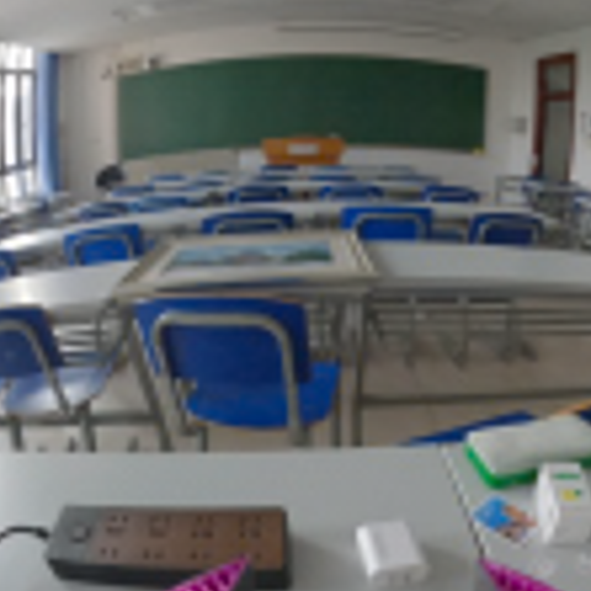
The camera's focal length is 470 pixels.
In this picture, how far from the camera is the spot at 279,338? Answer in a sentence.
In this image, the depth of the spot at 279,338 is roughly 0.894 m.
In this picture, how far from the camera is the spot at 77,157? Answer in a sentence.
In this image, the depth of the spot at 77,157 is roughly 6.449 m.
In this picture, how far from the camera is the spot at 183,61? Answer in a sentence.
In this image, the depth of the spot at 183,61 is roughly 6.175 m.
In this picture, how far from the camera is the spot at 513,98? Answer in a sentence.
In this image, the depth of the spot at 513,98 is roughly 6.478 m.
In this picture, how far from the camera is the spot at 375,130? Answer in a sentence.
In this image, the depth of the spot at 375,130 is roughly 6.567 m.
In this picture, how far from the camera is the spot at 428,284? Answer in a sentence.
In this image, the depth of the spot at 428,284 is roughly 1.061 m.
